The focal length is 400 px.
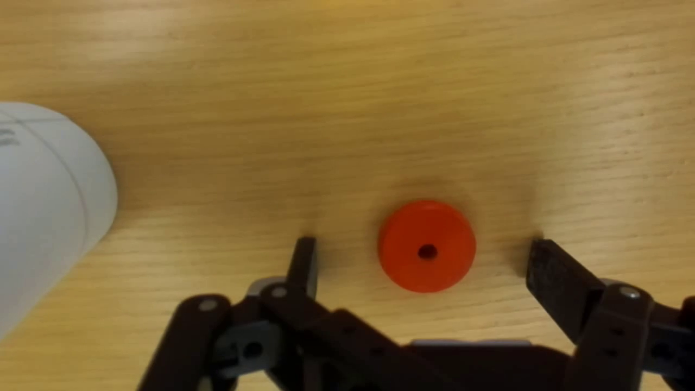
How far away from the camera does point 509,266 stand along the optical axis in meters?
0.163

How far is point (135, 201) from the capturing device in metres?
0.152

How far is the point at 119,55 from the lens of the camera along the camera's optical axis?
5.29 inches

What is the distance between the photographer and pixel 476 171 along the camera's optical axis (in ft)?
0.489

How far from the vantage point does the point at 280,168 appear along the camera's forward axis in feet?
0.486

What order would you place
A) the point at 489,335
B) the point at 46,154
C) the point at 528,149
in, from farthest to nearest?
1. the point at 489,335
2. the point at 528,149
3. the point at 46,154

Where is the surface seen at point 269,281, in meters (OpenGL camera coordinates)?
(-0.032, -0.033, -0.159)

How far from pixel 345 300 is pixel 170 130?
9.5 cm

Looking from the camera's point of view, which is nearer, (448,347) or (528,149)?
(448,347)

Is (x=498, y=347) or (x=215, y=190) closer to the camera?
(x=498, y=347)

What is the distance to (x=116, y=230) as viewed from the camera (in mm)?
156

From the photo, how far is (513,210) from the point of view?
0.507 feet

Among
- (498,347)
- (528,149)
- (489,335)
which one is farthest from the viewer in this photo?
(489,335)

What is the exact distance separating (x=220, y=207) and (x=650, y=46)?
162 millimetres

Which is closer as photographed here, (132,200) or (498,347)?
(498,347)

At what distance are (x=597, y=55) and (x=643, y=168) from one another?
48mm

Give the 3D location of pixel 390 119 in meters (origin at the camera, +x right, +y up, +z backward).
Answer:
(0.015, 0.028, -0.142)

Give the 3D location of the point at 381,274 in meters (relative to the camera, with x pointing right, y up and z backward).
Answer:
(0.013, -0.031, -0.164)

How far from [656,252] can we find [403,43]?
0.132 metres

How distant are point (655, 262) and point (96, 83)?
0.224 metres

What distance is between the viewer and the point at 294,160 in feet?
0.482

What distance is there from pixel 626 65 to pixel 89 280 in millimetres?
218

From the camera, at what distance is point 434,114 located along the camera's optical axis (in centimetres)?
14.2
